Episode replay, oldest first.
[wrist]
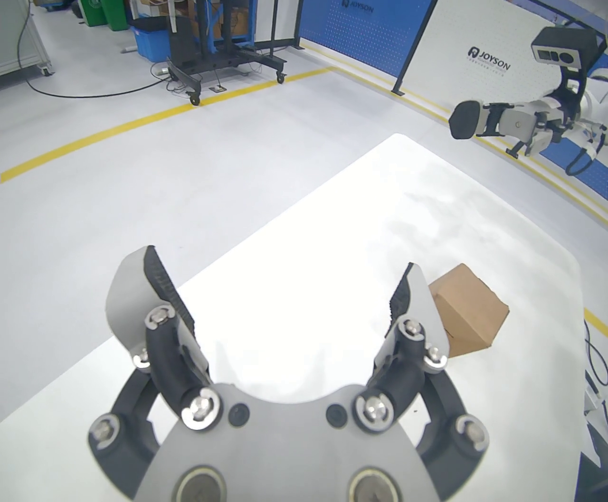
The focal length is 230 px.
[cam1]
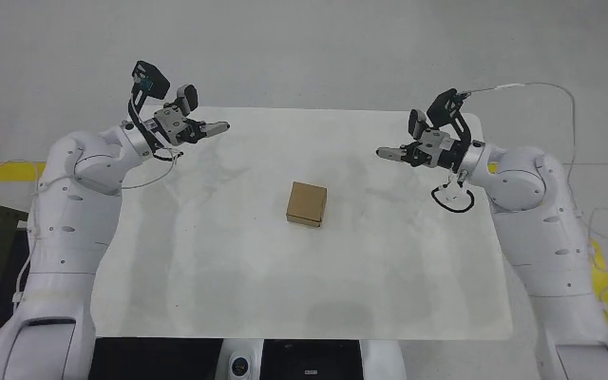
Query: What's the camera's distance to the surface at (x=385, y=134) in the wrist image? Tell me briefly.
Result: Close to 197.1cm.
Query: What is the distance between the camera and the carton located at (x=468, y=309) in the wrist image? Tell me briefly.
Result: About 26.8cm from the camera.
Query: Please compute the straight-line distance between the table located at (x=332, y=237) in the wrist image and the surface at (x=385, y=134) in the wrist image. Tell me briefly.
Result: ~204.0cm
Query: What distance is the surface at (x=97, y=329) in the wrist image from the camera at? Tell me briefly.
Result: Around 78.2cm.
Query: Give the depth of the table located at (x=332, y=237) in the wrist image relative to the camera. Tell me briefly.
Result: 39.0cm from the camera.
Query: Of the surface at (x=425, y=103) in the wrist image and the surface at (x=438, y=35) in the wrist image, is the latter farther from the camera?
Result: No
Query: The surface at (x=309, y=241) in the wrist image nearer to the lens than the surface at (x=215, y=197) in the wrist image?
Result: Yes
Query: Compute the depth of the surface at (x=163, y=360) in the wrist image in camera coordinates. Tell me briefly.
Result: Roughly 7.1cm from the viewpoint.
